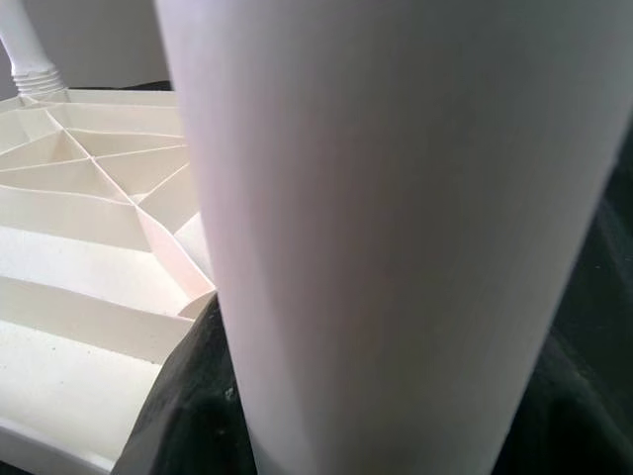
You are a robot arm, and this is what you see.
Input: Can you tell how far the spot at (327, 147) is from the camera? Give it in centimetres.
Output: 4
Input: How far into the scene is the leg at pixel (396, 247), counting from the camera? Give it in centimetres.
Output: 5
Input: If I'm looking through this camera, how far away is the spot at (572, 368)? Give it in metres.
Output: 0.06
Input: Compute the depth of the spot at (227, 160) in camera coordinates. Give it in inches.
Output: 2
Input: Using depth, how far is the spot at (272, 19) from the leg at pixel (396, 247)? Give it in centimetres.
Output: 3
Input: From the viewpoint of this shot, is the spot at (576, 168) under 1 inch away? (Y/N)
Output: N
